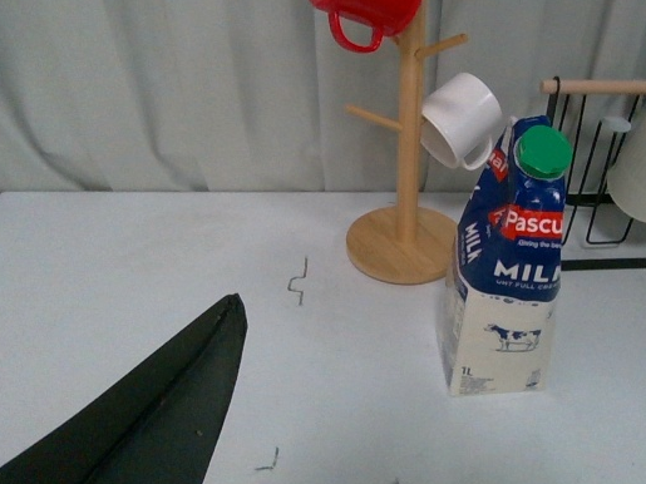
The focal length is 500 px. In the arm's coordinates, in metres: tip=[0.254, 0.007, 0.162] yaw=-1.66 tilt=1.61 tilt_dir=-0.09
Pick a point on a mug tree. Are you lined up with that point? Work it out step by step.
Mug tree: pixel (400, 242)
Spot straight below the gripper: below the image
Offset right in the image ~ 0.006 m
Offset up in the image ~ 0.358 m
Image right, in the arm's axes = (cos(yaw), sin(yaw)) = (cos(-1.66), sin(-1.66)) = (-0.089, -0.996)
Image up, in the arm's axes = (-sin(yaw), cos(yaw)) = (0.996, -0.089)
Move = offset right * image right + offset up * image up = 0.006 * (-0.089, -0.996) + 0.358 * (0.996, -0.089) = (0.356, -0.038) m
New position = tip + move = (0.254, 0.007) + (0.356, -0.038) = (0.610, -0.031) m
Length of the move = sqrt(0.356**2 + (-0.038)**2) = 0.358 m
Lined up (within 0.02 m)? 0.358 >= 0.02, so no
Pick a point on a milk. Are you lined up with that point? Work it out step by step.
Milk: pixel (502, 276)
Spot straight below the gripper: below the image
Offset right in the image ~ 0.061 m
Offset up in the image ~ 0.166 m
Image right, in the arm's axes = (cos(yaw), sin(yaw)) = (cos(-1.66), sin(-1.66)) = (-0.089, -0.996)
Image up, in the arm's axes = (-sin(yaw), cos(yaw)) = (0.996, -0.089)
Move = offset right * image right + offset up * image up = 0.061 * (-0.089, -0.996) + 0.166 * (0.996, -0.089) = (0.160, -0.076) m
New position = tip + move = (0.254, 0.007) + (0.160, -0.076) = (0.414, -0.069) m
Length of the move = sqrt(0.160**2 + (-0.076)**2) = 0.177 m
Lined up (within 0.02 m)? 0.177 >= 0.02, so no
